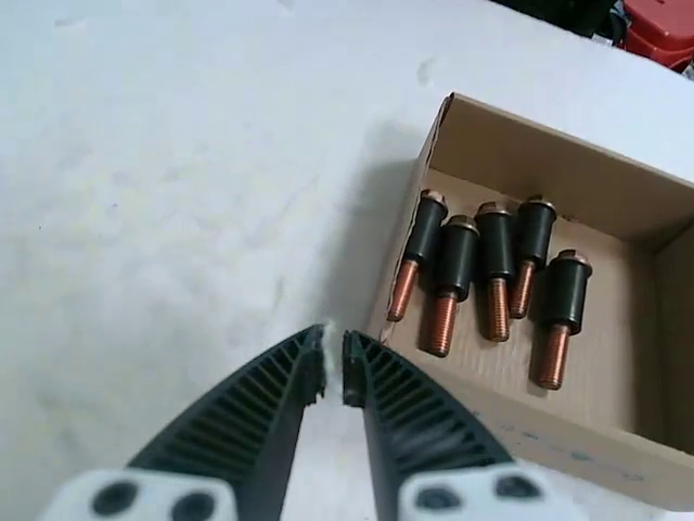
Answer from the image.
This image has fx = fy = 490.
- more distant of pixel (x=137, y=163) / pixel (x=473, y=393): pixel (x=137, y=163)
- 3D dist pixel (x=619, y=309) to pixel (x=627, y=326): 10 mm
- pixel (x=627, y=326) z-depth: 269 mm
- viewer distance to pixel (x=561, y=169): 274 mm
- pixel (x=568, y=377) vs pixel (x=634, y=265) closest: pixel (x=568, y=377)
